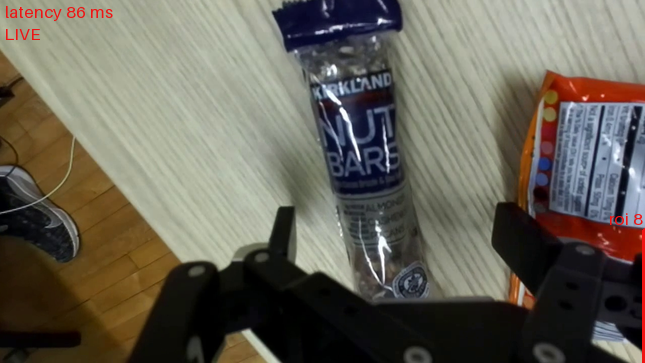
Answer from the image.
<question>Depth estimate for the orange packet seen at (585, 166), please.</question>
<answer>5.4 inches.</answer>
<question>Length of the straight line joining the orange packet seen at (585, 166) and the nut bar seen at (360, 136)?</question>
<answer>3.3 inches.</answer>
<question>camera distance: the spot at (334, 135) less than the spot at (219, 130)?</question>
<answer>Yep.</answer>
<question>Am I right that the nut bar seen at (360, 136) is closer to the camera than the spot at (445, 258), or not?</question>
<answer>Yep.</answer>
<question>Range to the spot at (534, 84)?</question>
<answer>6.0 inches.</answer>
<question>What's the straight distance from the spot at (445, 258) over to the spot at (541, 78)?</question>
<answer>3.6 inches.</answer>
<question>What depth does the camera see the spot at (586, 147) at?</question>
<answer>5.3 inches.</answer>
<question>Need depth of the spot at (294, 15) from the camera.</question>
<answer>5.3 inches.</answer>
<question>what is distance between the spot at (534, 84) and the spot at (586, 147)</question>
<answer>1.3 inches.</answer>
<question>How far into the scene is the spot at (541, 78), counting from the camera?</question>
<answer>6.0 inches.</answer>
